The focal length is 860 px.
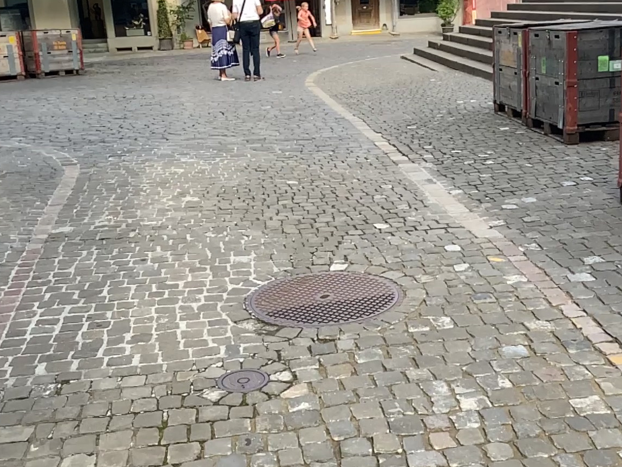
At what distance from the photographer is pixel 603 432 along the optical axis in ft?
8.68

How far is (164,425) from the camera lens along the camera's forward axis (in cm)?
286

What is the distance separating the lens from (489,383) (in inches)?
118

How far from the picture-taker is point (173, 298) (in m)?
3.97

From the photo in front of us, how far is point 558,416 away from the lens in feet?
9.04

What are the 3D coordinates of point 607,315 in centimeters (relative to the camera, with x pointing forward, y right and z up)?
(351, 122, -33)

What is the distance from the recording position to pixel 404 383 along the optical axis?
305 cm

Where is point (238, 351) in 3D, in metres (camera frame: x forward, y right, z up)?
(3.39, -0.28, -0.46)

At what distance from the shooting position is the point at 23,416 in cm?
297

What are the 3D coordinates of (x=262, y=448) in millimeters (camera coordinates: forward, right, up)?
(2691, -151, -671)

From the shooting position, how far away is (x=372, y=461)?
8.48ft

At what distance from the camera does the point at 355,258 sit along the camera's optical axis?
4.40m
